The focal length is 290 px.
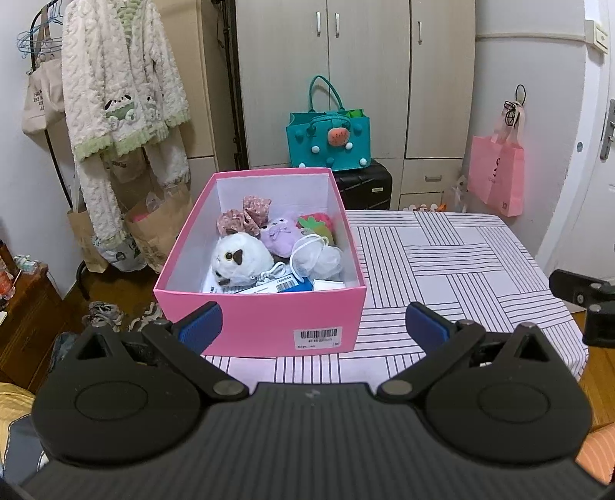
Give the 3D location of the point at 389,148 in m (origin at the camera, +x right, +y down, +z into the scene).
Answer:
(0.353, -0.396, 1.211)

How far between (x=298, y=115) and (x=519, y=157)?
841 mm

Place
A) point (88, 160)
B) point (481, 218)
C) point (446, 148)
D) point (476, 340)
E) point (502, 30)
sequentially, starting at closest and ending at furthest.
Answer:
1. point (476, 340)
2. point (481, 218)
3. point (88, 160)
4. point (502, 30)
5. point (446, 148)

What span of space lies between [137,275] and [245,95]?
1.10 metres

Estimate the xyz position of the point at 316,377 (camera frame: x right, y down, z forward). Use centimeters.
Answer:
(0.7, 15.1, 28.5)

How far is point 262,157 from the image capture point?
1160mm

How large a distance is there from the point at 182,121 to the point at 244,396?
115.0cm

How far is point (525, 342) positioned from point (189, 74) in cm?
132.6

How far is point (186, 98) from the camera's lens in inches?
42.16

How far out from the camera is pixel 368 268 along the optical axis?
43.4cm

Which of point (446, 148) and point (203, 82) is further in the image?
point (446, 148)

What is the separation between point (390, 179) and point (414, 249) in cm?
65.3

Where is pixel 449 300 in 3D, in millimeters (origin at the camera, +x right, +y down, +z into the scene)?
(198, 90, 370)

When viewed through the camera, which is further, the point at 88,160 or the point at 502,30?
the point at 502,30

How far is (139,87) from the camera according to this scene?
776 millimetres

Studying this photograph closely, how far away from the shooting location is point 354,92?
3.449 ft

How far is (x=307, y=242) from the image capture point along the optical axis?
1.282 feet

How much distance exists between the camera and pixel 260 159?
1162 mm

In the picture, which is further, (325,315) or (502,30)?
(502,30)

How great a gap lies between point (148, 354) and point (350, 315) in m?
0.21

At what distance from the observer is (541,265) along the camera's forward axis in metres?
0.82

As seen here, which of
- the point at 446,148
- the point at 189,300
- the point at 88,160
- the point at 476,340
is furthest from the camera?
the point at 446,148

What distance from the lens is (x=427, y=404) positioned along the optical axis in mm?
50
